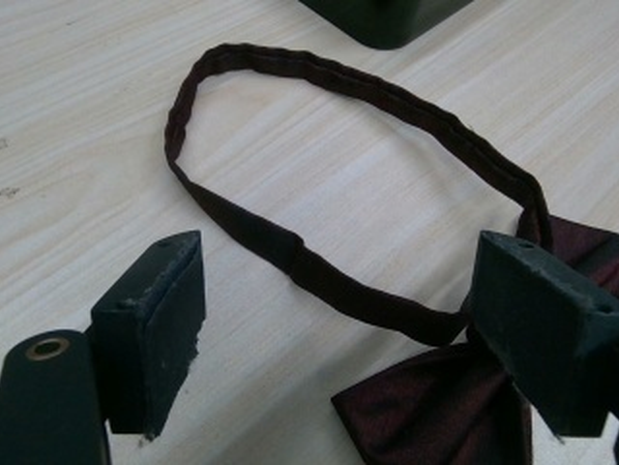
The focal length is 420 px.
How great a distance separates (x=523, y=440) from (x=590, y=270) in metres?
0.063

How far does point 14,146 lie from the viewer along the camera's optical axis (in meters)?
0.173

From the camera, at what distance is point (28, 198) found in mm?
161

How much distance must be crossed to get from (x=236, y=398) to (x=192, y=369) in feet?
0.057

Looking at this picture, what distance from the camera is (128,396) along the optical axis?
6.9 centimetres

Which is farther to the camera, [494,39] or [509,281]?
[494,39]

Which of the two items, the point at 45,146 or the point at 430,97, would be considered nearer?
the point at 45,146

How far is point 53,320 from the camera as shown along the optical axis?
14.0cm

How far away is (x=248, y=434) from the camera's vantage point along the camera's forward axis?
0.128 meters

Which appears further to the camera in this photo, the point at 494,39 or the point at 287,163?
the point at 494,39

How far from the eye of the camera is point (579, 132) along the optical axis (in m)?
0.199

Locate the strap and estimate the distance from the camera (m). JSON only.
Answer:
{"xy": [356, 88], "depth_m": 0.196}

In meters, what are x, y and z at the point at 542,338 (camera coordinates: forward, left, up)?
(0.077, -0.042, -0.019)

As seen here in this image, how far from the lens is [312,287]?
0.150 meters

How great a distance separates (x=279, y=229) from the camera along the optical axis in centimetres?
15.4

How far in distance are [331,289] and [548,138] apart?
131 millimetres

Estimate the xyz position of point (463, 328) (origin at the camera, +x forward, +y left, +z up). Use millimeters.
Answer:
(141, -51, -32)

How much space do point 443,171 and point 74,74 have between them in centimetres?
17.6

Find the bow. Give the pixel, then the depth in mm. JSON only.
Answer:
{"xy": [443, 407], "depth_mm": 126}
